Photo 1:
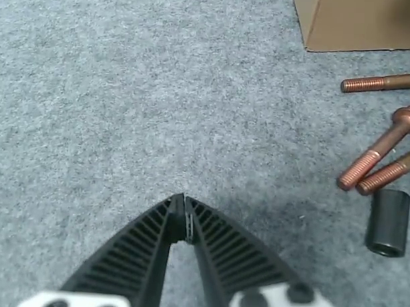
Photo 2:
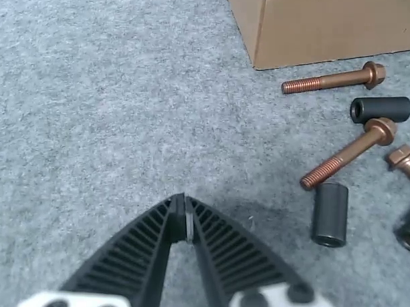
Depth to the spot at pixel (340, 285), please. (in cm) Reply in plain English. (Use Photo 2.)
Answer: The spot at pixel (340, 285) appears at a camera distance of 16.6 centimetres.
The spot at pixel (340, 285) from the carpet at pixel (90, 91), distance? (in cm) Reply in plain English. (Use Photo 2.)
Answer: A straight line from the spot at pixel (340, 285) to the carpet at pixel (90, 91) would be 21.7 centimetres long.
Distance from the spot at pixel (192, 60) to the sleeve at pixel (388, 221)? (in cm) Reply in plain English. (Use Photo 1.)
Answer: Going straight from the sleeve at pixel (388, 221) to the spot at pixel (192, 60) covers 17.9 centimetres.
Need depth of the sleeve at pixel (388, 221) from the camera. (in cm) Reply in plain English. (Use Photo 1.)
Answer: The range from the camera to the sleeve at pixel (388, 221) is 16.3 centimetres.
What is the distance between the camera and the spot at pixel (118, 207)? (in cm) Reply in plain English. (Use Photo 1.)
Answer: The spot at pixel (118, 207) appears at a camera distance of 18.9 centimetres.
